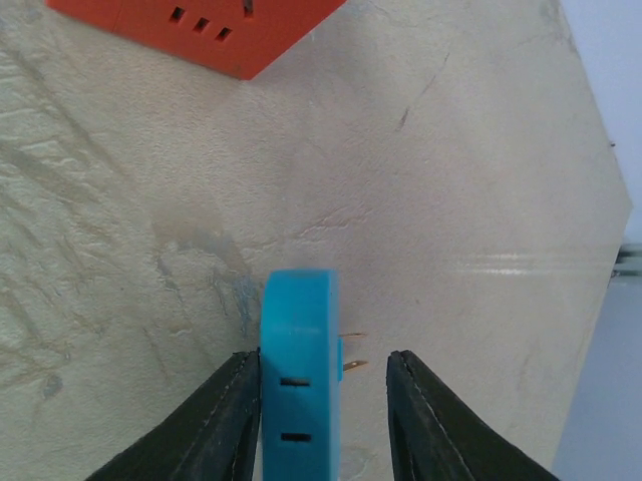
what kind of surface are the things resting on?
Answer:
they're on a pale, beige-grey surface with scuffs and streaks on it.
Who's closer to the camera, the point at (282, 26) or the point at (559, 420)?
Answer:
point at (282, 26)
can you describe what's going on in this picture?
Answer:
a blue block-like piece with two thin metal prongs sits between two black gripper fingers, above a scuffed pale surface. part of a red-orange object with small dark slots shows at the top. the surface ends on the right, with a bluish-grey area beyond it.
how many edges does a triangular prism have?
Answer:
nine edges
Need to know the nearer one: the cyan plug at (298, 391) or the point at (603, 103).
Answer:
cyan plug at (298, 391)
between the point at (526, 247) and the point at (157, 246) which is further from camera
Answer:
point at (526, 247)
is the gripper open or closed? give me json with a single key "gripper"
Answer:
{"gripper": "open"}
